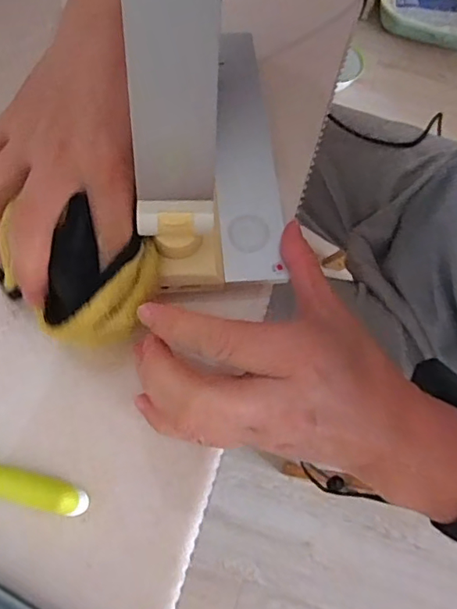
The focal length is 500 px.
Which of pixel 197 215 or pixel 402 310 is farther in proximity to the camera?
pixel 402 310

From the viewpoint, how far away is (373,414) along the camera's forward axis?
0.286 metres

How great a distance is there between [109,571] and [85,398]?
8.8cm

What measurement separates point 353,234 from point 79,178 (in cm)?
39.9

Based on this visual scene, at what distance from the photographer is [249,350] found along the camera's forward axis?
0.839ft

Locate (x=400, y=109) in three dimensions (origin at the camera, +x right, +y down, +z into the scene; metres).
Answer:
(0.474, -0.549, 1.340)

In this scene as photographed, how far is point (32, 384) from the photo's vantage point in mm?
303

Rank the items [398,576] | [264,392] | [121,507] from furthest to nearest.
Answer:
[398,576]
[121,507]
[264,392]

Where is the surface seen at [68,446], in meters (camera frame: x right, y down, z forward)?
(-0.092, 0.077, 0.298)

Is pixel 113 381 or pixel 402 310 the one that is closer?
pixel 113 381

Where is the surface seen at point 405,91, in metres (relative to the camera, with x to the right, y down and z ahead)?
(0.487, -0.598, 1.331)

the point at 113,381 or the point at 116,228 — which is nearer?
the point at 116,228

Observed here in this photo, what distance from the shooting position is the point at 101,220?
27.1 centimetres

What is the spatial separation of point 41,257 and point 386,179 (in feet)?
1.440

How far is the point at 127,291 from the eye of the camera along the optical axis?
0.280 meters

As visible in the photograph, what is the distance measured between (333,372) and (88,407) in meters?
0.144

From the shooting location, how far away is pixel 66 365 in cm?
31.0

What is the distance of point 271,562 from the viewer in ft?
3.205

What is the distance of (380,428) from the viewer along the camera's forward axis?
290mm

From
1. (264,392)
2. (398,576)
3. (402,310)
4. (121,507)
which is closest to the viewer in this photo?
(264,392)

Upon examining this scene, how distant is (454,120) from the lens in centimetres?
133.3

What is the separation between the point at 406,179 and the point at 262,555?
2.374ft

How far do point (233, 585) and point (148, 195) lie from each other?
87.1 cm
